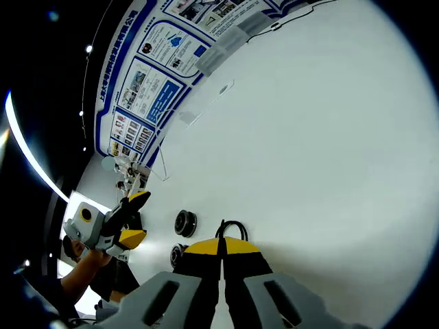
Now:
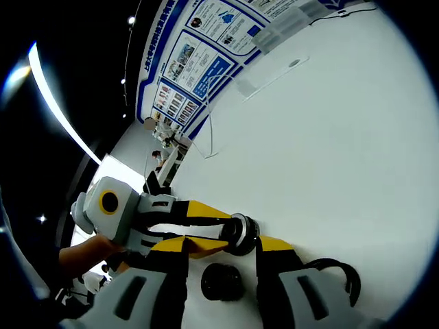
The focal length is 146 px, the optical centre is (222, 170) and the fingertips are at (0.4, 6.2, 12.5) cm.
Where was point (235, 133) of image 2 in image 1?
[182, 158]
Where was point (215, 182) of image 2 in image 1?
[172, 197]
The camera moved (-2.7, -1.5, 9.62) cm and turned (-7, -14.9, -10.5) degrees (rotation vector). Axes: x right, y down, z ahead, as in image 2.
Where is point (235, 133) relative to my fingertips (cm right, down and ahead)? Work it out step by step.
In image 1: (182, 158)
Lens distortion: too large to triangulate
Depth ≈ 32.7 cm
Right of the camera = (x - centre x) · depth / focal length = (235 - 222) · 32.7 / 146 = 2.9 cm
Down from the camera = (y - centre y) · depth / focal length = (133 - 170) · 32.7 / 146 = -8.3 cm
Offset = (right, down, depth) - fingertips = (2.9, -8.3, 32.7) - (0.4, 6.2, 12.5) = (2.5, -14.5, 20.2) cm
Between the fingers? no
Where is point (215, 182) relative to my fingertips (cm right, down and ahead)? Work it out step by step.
In image 1: (172, 197)
Lens distortion: too large to triangulate
Depth ≈ 27.2 cm
Right of the camera ≈ -1.3 cm
Down from the camera ≈ 2.4 cm
Offset = (right, down, depth) - fingertips = (-1.3, 2.4, 27.2) - (0.4, 6.2, 12.5) = (-1.7, -3.8, 14.7) cm
Between the fingers? no
